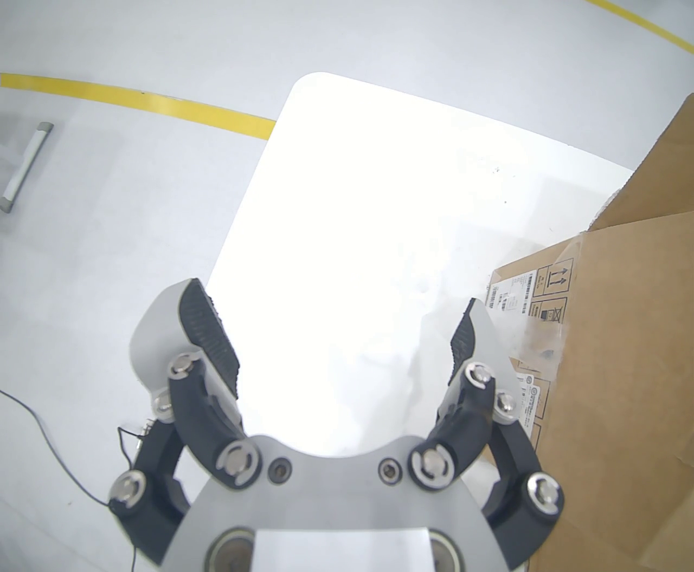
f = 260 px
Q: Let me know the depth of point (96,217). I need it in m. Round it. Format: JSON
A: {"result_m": 1.08}
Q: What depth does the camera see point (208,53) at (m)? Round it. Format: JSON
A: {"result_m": 1.18}
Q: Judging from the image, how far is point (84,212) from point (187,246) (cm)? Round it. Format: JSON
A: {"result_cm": 54}
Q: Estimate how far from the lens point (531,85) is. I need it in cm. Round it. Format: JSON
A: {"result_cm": 111}
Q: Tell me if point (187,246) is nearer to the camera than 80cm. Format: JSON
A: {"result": false}
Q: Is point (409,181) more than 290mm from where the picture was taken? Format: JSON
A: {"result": true}
